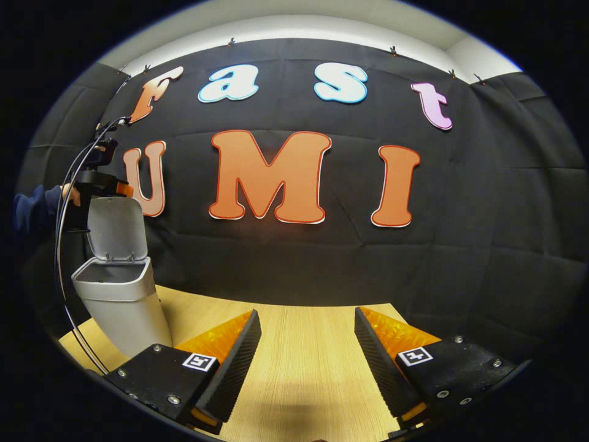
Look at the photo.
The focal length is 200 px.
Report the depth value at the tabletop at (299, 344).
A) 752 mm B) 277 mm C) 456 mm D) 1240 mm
C

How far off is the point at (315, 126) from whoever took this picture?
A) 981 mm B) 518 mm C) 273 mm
B

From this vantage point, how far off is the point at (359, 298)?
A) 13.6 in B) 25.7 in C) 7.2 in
B

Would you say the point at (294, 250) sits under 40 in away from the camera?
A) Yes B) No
A

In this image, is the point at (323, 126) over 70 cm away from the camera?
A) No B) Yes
A

